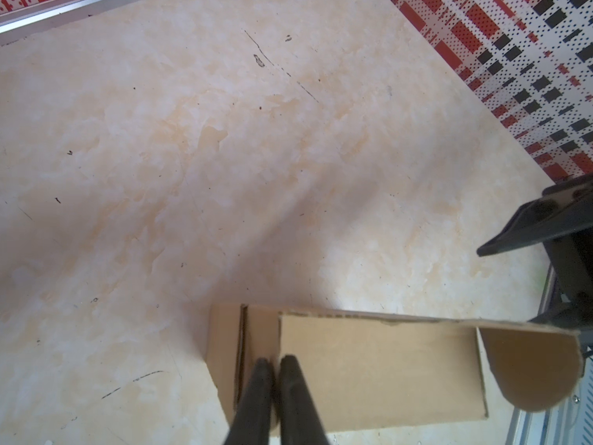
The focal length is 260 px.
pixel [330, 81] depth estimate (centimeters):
42
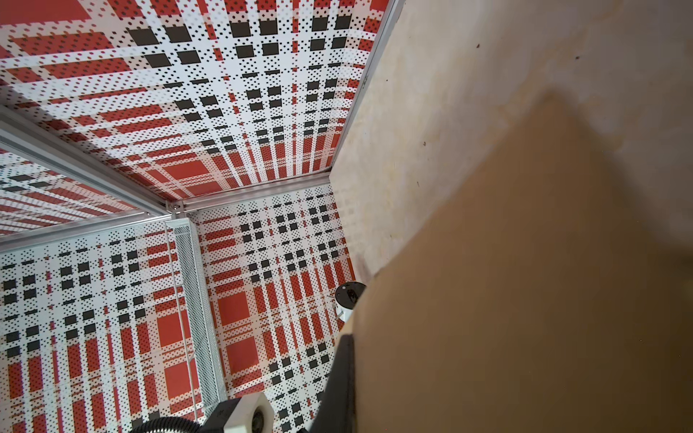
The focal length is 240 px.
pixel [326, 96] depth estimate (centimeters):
47
